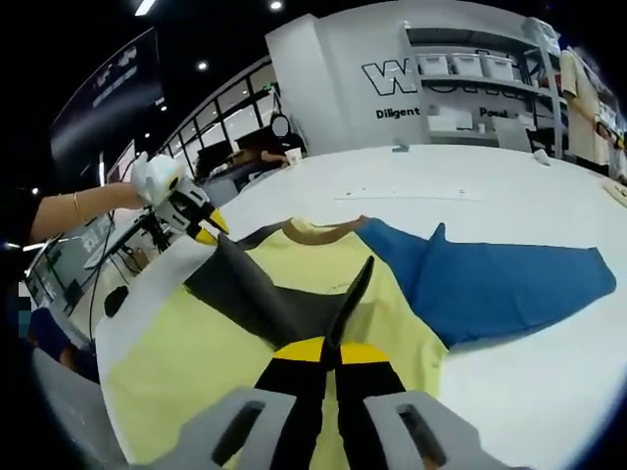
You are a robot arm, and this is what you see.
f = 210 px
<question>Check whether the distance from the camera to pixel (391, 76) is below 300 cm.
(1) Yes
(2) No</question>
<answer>(1)</answer>
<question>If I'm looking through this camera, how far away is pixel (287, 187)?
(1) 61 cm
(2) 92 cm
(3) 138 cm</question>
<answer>(1)</answer>
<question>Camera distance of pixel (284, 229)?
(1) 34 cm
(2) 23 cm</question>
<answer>(1)</answer>
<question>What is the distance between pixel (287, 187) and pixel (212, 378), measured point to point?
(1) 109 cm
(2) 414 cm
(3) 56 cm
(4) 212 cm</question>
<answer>(3)</answer>
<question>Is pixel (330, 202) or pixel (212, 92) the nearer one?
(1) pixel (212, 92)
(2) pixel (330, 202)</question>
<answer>(2)</answer>
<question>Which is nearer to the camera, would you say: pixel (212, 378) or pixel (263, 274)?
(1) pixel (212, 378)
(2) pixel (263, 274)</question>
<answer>(1)</answer>
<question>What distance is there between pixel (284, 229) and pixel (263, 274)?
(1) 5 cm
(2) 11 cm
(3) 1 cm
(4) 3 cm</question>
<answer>(2)</answer>
